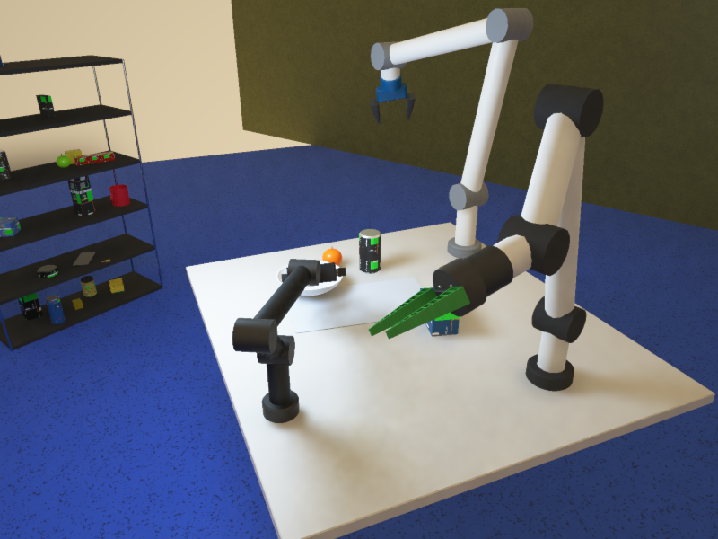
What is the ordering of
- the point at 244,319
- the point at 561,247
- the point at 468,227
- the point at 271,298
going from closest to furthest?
the point at 561,247, the point at 244,319, the point at 271,298, the point at 468,227

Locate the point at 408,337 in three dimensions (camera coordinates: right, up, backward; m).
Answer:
(0.123, -0.167, -1.423)

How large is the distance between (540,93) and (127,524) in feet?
5.583

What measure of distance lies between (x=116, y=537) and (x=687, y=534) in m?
1.728

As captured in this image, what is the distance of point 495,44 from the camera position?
4.962ft

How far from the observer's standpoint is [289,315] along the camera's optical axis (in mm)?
1519

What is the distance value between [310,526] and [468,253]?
109.5 cm

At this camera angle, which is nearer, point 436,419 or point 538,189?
point 538,189

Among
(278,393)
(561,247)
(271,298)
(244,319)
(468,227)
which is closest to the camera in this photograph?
(561,247)

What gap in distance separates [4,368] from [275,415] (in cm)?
196.8

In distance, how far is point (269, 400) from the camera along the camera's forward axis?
1151 mm

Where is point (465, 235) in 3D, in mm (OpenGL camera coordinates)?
(336, 106, -1820)

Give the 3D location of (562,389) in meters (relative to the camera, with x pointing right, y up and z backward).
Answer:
(0.433, -0.255, -1.227)

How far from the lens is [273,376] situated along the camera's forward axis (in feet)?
3.640

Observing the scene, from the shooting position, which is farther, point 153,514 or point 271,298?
point 153,514

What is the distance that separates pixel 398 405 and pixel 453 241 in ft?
2.653

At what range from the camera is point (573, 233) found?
3.468ft

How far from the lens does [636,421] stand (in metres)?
1.146

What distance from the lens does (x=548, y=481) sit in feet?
6.349

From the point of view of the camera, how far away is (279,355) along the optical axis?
106.9 cm

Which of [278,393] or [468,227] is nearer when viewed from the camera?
[278,393]

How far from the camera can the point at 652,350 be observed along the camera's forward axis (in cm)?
262.4

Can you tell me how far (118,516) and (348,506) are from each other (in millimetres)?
1192
